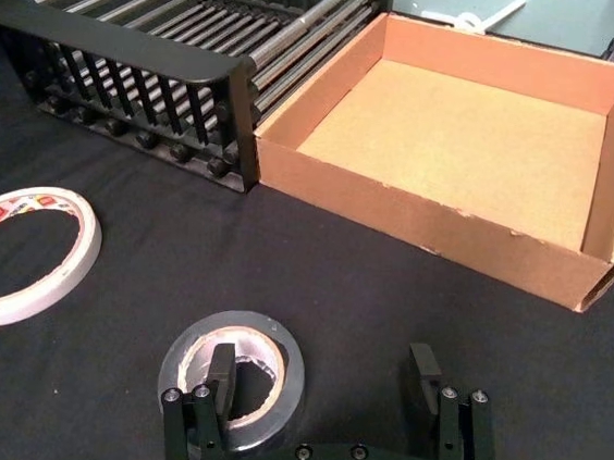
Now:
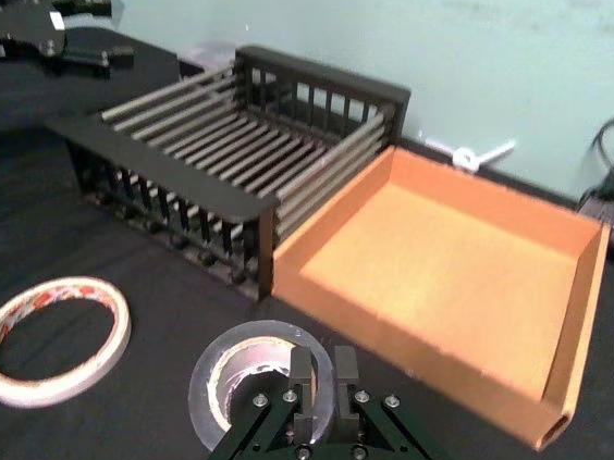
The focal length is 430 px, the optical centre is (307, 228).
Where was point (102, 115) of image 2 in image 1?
[35, 0]
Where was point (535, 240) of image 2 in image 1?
[555, 101]
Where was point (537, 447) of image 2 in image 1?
[577, 311]
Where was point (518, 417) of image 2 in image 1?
[557, 278]
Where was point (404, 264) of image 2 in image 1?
[408, 139]
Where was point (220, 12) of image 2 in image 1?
out of view
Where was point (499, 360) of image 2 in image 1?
[526, 226]
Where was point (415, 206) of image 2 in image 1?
[415, 79]
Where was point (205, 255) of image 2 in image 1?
[178, 148]
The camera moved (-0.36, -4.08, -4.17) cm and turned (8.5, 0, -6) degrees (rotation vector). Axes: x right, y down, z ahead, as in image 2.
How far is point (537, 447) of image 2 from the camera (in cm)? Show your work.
In image 1: (577, 311)
Lens distortion: small
Corrected for the turn = (577, 311) rotated by (-8.5, 0, 6) degrees = (575, 409)
Disparity in x = 575 - 537 = 38 px
Pixels from centre = 575 - 307 = 268 px
Depth = (focal length * move right - pixels from centre * move ahead) / disparity = (430 * (-0.36) - 268 * (-4.17)) / 38 = (-154.8 - (-1117.56)) / 38 = 962.76 / 38 = 25.3 cm
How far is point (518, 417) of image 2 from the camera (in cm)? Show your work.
In image 1: (557, 278)
Lens distortion: small
Corrected for the turn = (557, 278) rotated by (-8.5, 0, 6) degrees = (555, 371)
Disparity in y = 371 - 417 = -46 px
Pixels from centre = 371 - 228 = 143 px
Depth = (focal length * move down - pixels from centre * move ahead) / disparity = (430 * (-4.08) - 143 * (-4.17)) / (-46) = (-1754.4 - (-596.31)) / (-46) = -1158.09 / (-46) = 25.2 cm
